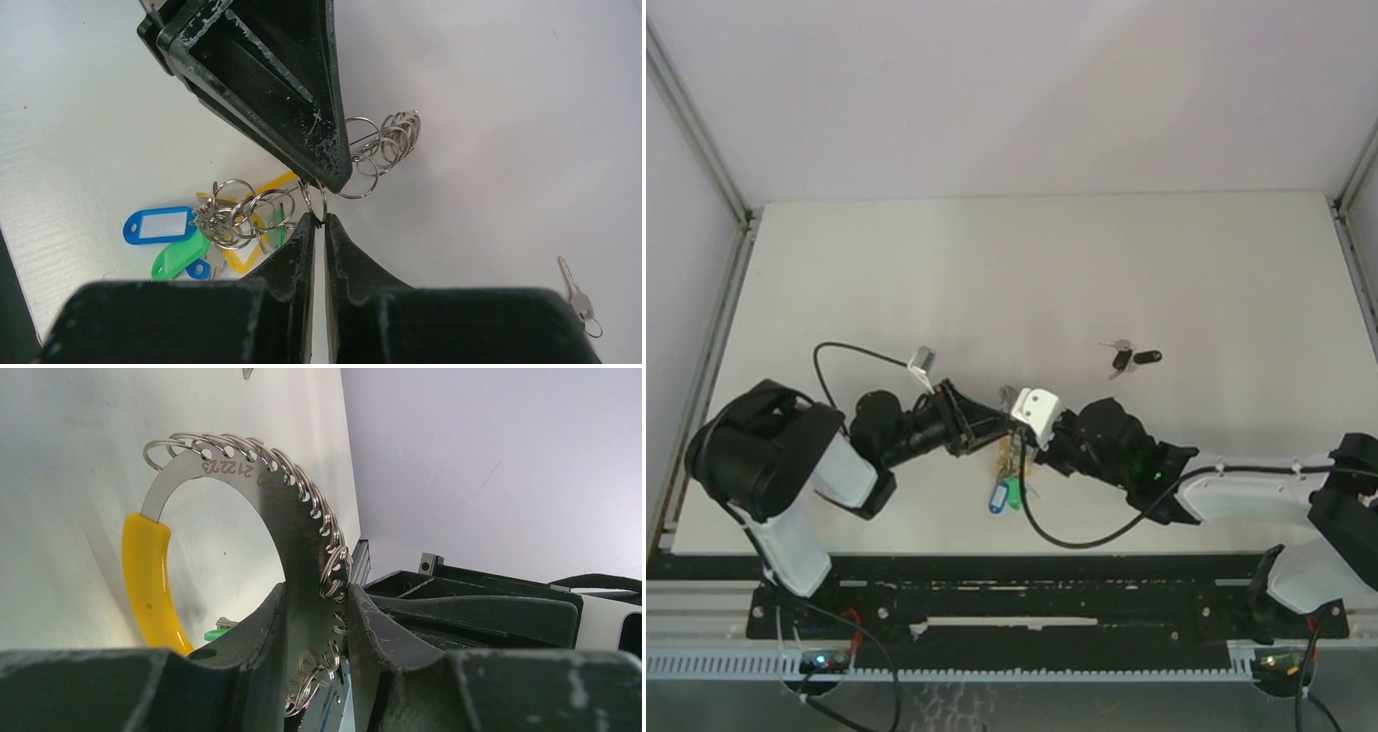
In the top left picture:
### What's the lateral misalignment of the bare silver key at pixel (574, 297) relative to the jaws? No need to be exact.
21 centimetres right

